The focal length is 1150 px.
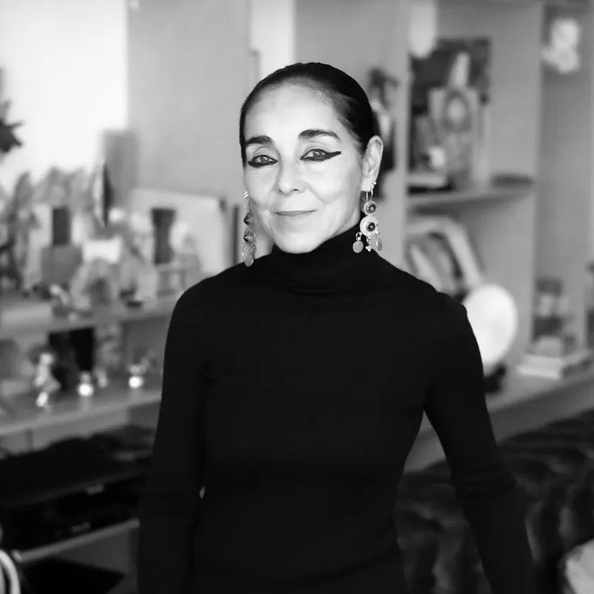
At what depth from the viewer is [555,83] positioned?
156 inches

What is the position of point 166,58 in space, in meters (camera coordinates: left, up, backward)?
(0.32, 0.59, -2.84)

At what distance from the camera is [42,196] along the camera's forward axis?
2667mm

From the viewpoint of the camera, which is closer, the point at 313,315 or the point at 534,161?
the point at 313,315

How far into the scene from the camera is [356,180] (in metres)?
1.32

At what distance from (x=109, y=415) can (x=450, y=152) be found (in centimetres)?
133

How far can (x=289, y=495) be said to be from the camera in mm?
1300

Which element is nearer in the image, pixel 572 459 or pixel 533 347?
pixel 572 459

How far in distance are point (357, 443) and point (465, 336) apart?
0.60ft

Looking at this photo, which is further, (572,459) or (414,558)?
(572,459)

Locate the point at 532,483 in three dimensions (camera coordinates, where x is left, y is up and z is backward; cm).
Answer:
(-49, -39, -238)

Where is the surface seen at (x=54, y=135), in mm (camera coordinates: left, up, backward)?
(586, 391, -2794)

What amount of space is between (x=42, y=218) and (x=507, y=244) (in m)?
1.72

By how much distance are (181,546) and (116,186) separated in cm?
169

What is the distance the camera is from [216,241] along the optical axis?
2729 millimetres

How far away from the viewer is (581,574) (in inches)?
85.6

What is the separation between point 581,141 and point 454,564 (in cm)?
216

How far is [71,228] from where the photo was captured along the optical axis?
2.64 metres

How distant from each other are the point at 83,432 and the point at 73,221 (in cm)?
60

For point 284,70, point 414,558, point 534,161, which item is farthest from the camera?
point 534,161

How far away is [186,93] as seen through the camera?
2.79m

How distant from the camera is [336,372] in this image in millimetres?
1310

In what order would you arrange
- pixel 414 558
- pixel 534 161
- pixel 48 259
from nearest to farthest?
pixel 414 558, pixel 48 259, pixel 534 161
